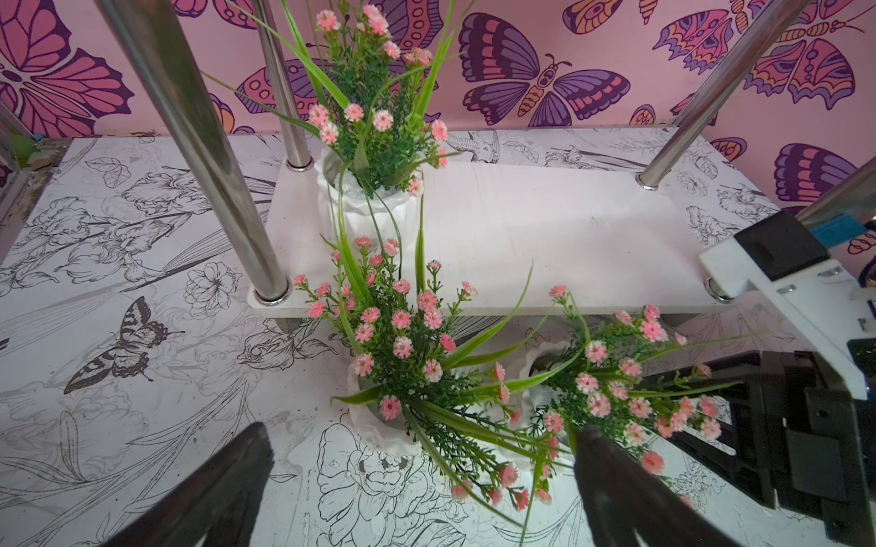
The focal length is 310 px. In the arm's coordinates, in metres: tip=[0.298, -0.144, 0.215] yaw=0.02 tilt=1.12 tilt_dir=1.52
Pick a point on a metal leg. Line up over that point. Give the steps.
Metal leg: pixel (144, 23)
Going straight down, the gripper lands at: (390, 486)
Offset right in the picture ≈ -0.111 m
Offset up in the picture ≈ 0.121 m
Picture right, in the arm's axes = (cos(yaw), sin(yaw)) = (cos(0.02), sin(0.02)) = (1.000, 0.020)
Picture up, in the arm's axes = (-sin(yaw), cos(yaw)) = (-0.020, 1.000)
Move = offset right × picture right + offset up × picture up = -0.111 × (1.000, 0.020) + 0.121 × (-0.020, 1.000) = (-0.113, 0.119) m
Target = tip + move = (0.298, -0.144) + (-0.113, 0.119) = (0.185, -0.025) m
Length of the move = √((-0.113)² + 0.119²) = 0.164 m
Lined up already (within 0.02 m)? 0.164 ≥ 0.02, so no
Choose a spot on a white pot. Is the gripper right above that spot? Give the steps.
White pot: pixel (403, 206)
Going straight down, the gripper lands at: (390, 486)
Offset right in the picture ≈ -0.007 m (measured parallel to the ground, though from here the point appears right of the landing spot)
Offset up in the picture ≈ 0.167 m
Picture right, in the arm's axes = (cos(yaw), sin(yaw)) = (cos(0.02), sin(0.02)) = (1.000, 0.020)
Picture up, in the arm's axes = (-sin(yaw), cos(yaw)) = (-0.020, 1.000)
Move = offset right × picture right + offset up × picture up = -0.007 × (1.000, 0.020) + 0.167 × (-0.020, 1.000) = (-0.010, 0.167) m
Target = tip + move = (0.298, -0.144) + (-0.010, 0.167) = (0.288, 0.023) m
Length of the move = √((-0.010)² + 0.167²) = 0.167 m
Lined up (within 0.02 m)? 0.167 ≥ 0.02, so no
